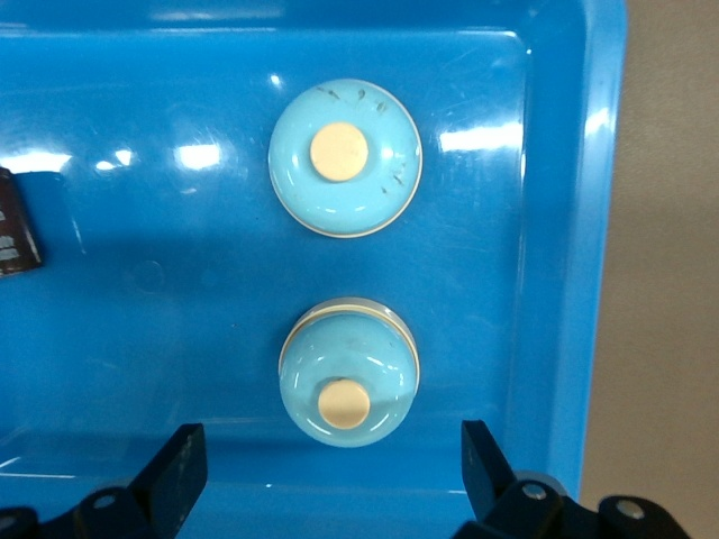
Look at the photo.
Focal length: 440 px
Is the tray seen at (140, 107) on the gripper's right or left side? Left
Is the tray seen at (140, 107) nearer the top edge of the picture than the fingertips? Yes
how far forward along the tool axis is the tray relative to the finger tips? ~4.3 cm
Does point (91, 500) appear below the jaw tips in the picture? Yes
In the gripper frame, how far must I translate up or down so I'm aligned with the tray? Up by 12.8 cm
